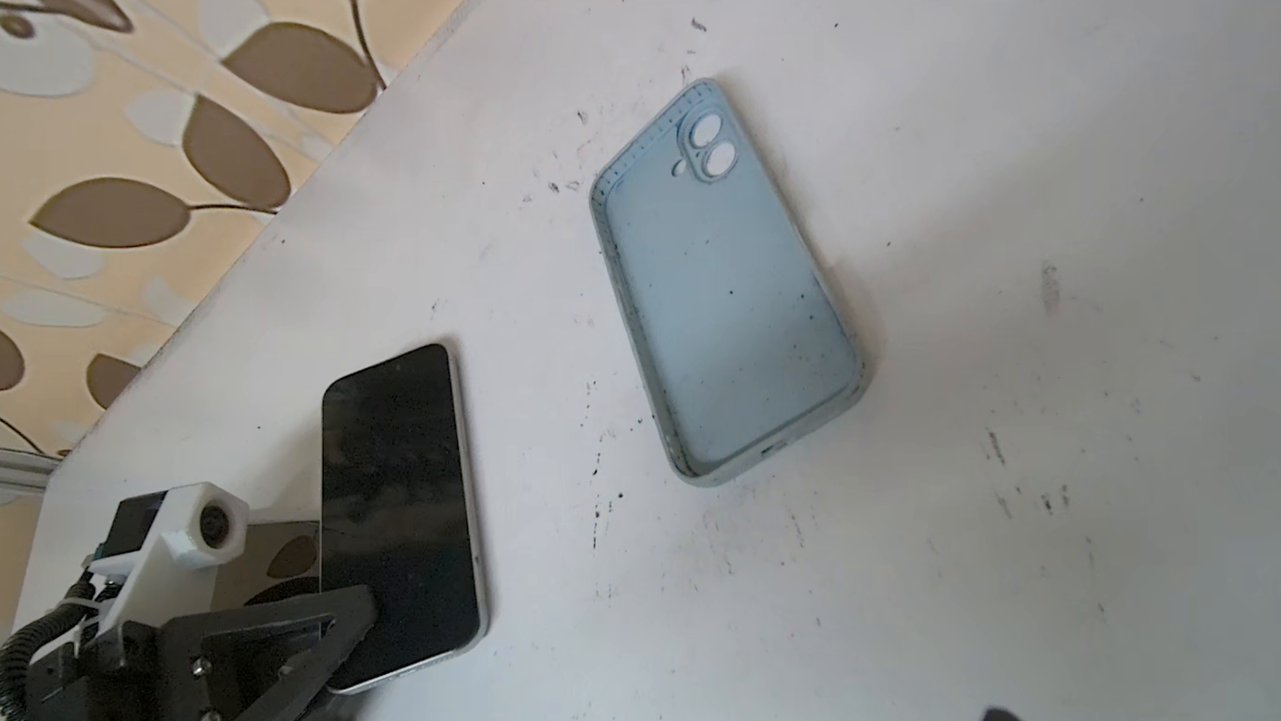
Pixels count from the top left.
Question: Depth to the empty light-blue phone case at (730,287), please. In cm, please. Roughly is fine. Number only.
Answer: 23

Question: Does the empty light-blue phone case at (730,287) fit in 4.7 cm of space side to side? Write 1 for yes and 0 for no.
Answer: 0

